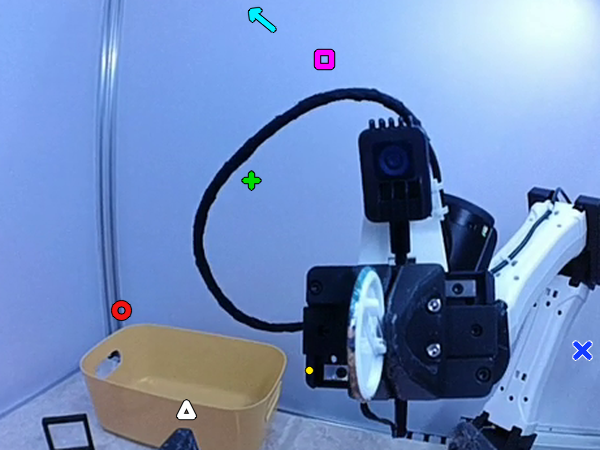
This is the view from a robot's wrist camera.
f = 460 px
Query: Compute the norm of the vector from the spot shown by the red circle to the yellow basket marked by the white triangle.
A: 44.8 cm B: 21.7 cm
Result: A
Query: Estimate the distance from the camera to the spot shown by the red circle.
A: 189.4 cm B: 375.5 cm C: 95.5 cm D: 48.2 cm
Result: C
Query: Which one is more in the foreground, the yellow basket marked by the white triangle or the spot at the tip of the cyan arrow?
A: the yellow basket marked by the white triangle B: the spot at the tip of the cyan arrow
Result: A
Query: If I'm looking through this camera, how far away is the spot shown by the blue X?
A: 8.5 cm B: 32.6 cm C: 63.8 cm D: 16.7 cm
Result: C
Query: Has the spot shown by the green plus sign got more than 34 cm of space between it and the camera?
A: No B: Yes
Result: B
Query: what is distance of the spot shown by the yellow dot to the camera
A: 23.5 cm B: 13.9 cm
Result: A
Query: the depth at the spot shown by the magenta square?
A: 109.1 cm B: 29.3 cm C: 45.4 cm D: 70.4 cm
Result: D
